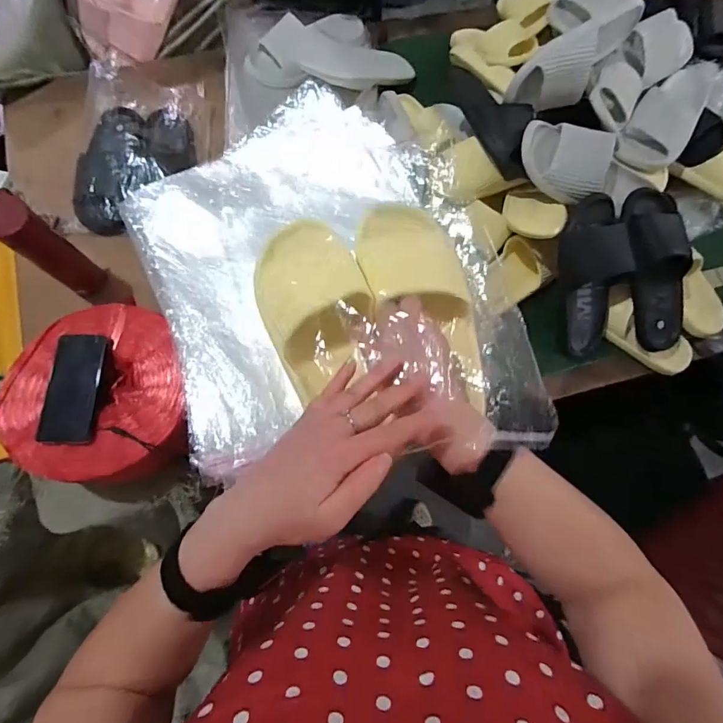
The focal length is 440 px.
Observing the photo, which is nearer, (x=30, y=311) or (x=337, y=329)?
(x=337, y=329)

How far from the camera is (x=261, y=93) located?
0.917 meters

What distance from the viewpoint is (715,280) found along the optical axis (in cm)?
91.4

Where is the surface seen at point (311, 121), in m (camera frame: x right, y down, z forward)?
(-0.065, -0.313, 0.559)

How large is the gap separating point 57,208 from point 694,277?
1.271 metres

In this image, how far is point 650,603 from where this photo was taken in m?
0.324

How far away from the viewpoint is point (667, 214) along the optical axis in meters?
0.745

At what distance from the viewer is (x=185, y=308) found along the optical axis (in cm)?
51.1

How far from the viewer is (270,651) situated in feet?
0.933

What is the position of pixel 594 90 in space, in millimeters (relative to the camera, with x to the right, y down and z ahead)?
(421, -490, 762)

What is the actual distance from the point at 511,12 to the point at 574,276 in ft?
2.495

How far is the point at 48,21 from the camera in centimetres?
100.4

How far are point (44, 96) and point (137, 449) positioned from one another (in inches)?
33.14

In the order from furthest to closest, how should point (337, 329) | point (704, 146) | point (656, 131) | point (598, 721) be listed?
point (704, 146), point (656, 131), point (337, 329), point (598, 721)

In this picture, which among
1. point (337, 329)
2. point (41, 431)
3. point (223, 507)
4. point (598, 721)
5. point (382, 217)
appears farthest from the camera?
point (41, 431)

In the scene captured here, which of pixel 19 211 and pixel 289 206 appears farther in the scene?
pixel 19 211

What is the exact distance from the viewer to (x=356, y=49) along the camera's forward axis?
0.974 meters

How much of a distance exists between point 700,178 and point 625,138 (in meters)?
0.216

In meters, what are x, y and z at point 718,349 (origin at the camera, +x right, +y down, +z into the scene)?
(0.742, -0.027, 0.889)

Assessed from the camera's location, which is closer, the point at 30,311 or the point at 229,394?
the point at 229,394

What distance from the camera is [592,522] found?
0.369 m

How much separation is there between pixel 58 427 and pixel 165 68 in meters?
0.884

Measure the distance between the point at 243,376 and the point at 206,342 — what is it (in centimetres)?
5.8
